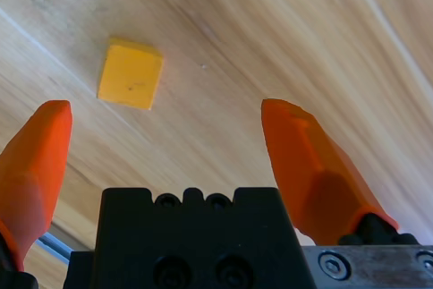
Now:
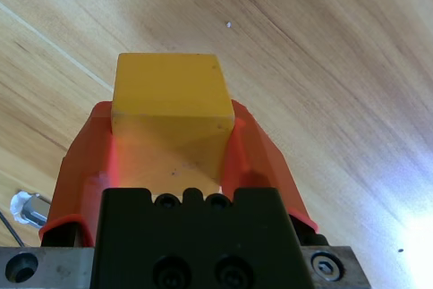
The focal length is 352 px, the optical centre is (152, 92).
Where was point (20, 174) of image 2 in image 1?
hidden
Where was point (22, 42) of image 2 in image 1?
[54, 77]
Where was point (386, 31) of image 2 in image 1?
[305, 73]
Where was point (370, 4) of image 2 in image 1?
[292, 54]
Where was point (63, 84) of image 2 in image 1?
[80, 111]
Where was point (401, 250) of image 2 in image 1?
hidden
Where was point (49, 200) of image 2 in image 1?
[53, 222]
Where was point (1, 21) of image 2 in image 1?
[40, 60]
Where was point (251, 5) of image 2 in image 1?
[218, 53]
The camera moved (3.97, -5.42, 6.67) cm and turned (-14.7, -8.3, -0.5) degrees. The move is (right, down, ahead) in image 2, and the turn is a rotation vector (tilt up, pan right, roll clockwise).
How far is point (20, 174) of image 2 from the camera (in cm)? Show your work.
In image 1: hidden, so can't triangulate
Depth by eye ≈ 26.2 cm
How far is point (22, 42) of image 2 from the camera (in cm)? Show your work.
In image 1: (54, 77)
Lens distortion: small
Without the rotation = (54, 77) rotated by (14.7, 8.3, 0.5) degrees = (105, -16)
Shift in x = 105 − 22 = 83 px
Pixels from centre = 105 − 152 = -47 px
Depth = (focal length × move right − pixels from centre × move ahead) / shift = (352 × 3.97 − (-47) × 6.67) / 83 = (1397.44 − (-313.49)) / 83 = 1710.93 / 83 = 20.6 cm
